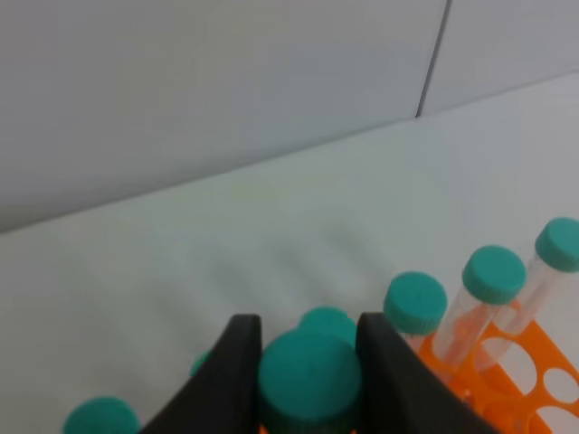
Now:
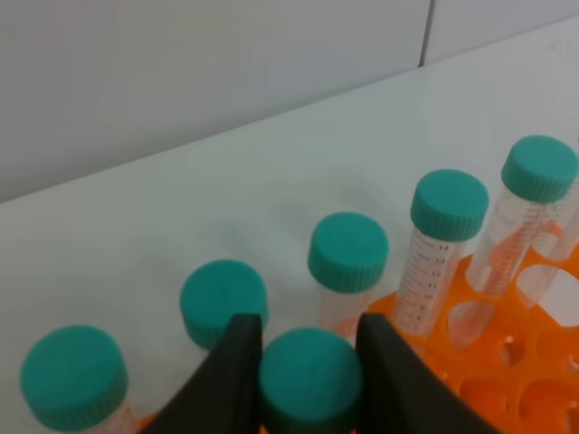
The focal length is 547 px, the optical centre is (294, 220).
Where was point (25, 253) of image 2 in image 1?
[46, 277]
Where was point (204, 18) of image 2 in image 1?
[223, 74]
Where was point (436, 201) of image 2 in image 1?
[405, 299]
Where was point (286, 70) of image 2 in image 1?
[293, 118]
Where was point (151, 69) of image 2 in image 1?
[171, 115]
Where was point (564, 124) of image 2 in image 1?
[545, 185]
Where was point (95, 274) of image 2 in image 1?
[108, 301]
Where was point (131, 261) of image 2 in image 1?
[141, 291]
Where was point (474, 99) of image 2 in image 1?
[464, 153]
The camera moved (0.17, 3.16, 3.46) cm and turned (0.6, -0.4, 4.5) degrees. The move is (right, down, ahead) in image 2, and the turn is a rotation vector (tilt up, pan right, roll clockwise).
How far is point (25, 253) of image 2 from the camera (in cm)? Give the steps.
Match in image 1: (46, 277)
Lens distortion: small
Corrected for the turn = (46, 277) rotated by (-0.6, 0.4, -4.5) degrees = (56, 302)
Disparity in y = 302 - 253 = 49 px
Pixels from centre = 302 - 220 = 82 px
Depth = (focal length · move down - pixels from centre · move ahead) / disparity = (547 · 3.16 - 82 · 3.46) / 49 = (1728.52 - 283.72) / 49 = 1444.8 / 49 = 29.5 cm
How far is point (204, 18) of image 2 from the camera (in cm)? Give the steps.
Match in image 1: (223, 74)
Lens distortion: small
Corrected for the turn = (223, 74) rotated by (-0.6, 0.4, -4.5) degrees = (216, 86)
Disparity in y = 86 - 18 = 68 px
Pixels from centre = 86 - 220 = -134 px
Depth = (focal length · move down - pixels from centre · move ahead) / disparity = (547 · 3.16 - (-134) · 3.46) / 68 = (1728.52 - (-463.64)) / 68 = 2192.16 / 68 = 32.2 cm
